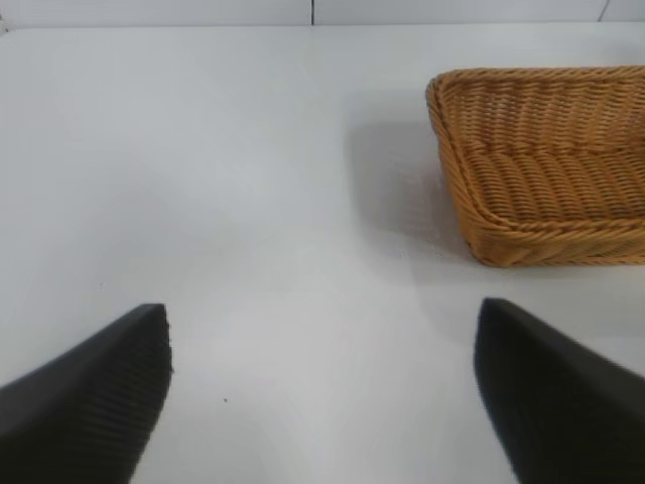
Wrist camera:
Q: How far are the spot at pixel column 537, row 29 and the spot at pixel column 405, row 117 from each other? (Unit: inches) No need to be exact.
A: around 11 inches
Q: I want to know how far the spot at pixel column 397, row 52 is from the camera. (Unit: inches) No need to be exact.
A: around 26 inches
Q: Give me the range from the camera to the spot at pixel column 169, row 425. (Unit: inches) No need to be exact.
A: around 14 inches
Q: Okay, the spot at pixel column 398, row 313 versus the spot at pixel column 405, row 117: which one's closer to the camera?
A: the spot at pixel column 398, row 313
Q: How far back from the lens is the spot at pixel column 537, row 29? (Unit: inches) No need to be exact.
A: around 27 inches
